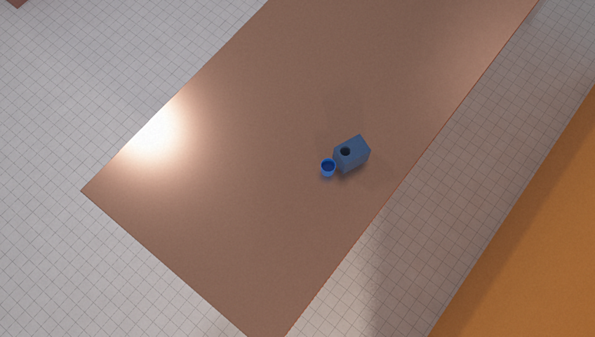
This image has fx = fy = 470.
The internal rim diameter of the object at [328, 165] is 3 centimetres.
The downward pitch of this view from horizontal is 70 degrees.
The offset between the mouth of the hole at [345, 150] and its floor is 3 centimetres.
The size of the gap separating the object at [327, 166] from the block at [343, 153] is 1 centimetre.
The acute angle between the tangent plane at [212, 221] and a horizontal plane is 0 degrees.
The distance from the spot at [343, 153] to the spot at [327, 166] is 5 centimetres.
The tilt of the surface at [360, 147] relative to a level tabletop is 0 degrees.
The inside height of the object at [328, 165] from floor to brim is 3 centimetres.
